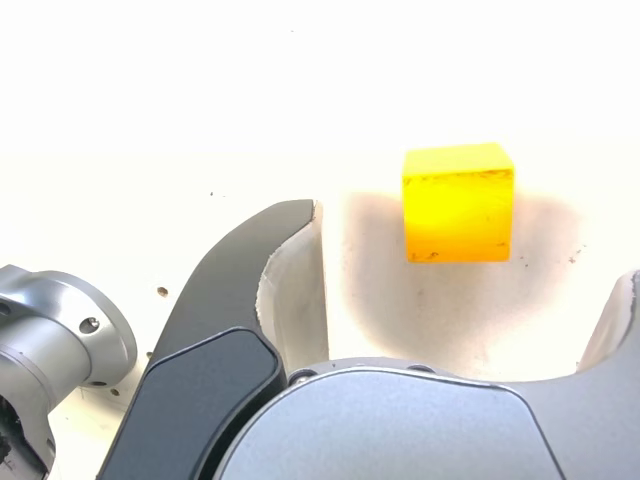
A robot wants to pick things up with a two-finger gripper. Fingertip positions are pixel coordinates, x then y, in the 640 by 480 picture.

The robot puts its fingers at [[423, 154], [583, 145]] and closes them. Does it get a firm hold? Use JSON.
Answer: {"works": false, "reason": "finger_hits_object"}

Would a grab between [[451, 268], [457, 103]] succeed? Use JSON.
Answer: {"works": true}

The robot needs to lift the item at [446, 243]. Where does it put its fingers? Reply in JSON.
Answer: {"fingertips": [[384, 198], [528, 188]]}

